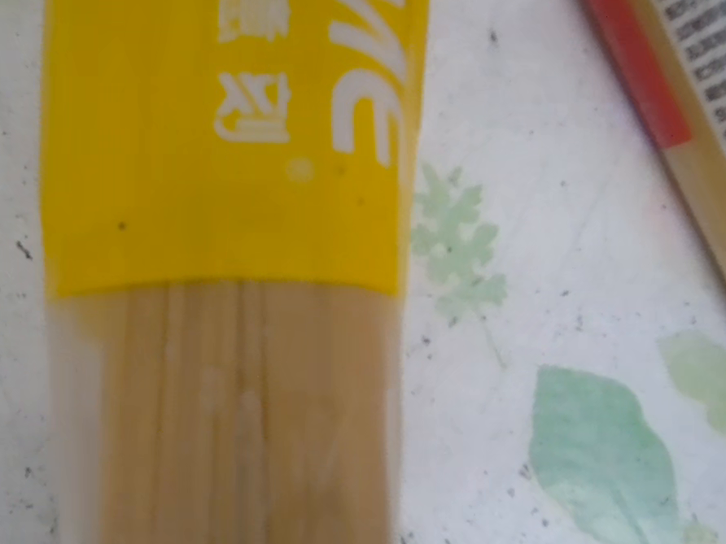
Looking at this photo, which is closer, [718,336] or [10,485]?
[10,485]

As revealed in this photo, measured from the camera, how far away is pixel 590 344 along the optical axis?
14.6 centimetres

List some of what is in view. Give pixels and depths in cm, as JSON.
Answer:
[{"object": "yellow bag", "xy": [227, 95], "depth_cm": 7.0}]

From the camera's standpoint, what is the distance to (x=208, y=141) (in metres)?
0.068

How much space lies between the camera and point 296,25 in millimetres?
75

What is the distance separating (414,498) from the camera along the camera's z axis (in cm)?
13.1

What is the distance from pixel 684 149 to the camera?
0.144 metres

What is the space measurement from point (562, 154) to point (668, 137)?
0.84 inches

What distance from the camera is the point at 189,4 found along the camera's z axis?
0.073 meters

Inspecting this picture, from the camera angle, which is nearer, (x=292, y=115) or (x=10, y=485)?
(x=292, y=115)

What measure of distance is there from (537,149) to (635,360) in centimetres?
5.3

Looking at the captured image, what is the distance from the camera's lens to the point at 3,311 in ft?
0.354

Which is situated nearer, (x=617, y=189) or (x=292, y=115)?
(x=292, y=115)

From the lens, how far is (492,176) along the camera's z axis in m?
0.142

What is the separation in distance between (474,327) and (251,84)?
0.280ft

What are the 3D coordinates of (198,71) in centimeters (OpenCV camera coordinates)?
(-2.2, -2.4, 7.1)

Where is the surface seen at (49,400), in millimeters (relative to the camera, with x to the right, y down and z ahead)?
(-70, 27, 109)
